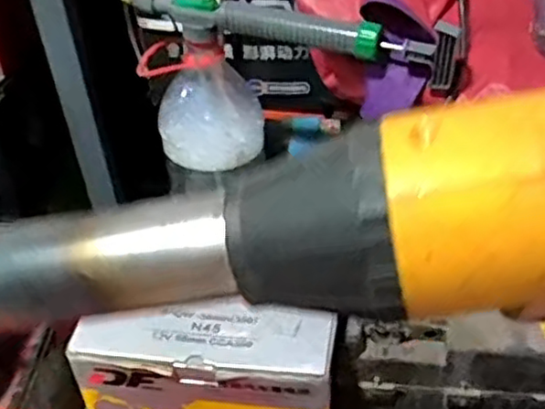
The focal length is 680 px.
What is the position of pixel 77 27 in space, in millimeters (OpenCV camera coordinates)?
(-224, -204, 851)

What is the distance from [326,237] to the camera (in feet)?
0.574

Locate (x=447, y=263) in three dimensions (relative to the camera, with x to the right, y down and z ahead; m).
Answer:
(0.044, 0.015, 0.166)

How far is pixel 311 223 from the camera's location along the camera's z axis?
17.8 centimetres

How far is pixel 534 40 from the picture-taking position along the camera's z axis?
0.642 m

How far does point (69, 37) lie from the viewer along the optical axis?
0.845 m

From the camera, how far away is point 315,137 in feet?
2.575

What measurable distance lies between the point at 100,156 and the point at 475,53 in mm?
539

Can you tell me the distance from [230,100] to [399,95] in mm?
166

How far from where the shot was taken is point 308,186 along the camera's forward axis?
0.592 feet

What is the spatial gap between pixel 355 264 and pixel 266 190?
1.30 inches

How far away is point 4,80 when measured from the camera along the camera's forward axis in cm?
89.3

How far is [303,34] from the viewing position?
60.4cm

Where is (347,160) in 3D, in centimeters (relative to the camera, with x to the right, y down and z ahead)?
(2.0, -1.1, 17.6)

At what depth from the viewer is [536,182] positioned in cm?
15.9
